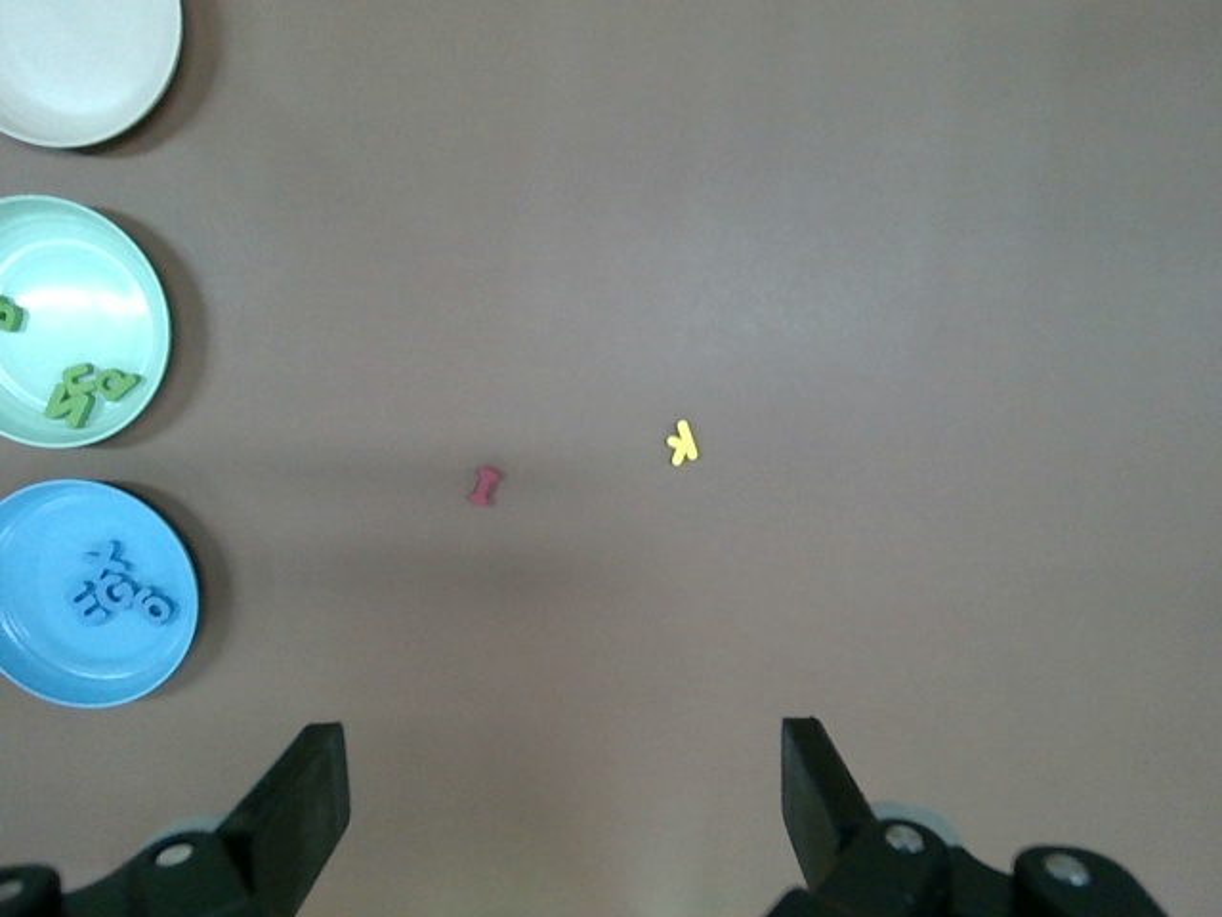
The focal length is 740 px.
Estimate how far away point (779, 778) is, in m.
0.653
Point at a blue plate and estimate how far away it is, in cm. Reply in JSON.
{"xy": [100, 591], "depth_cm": 63.3}
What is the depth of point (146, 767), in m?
0.664
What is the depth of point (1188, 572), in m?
0.623
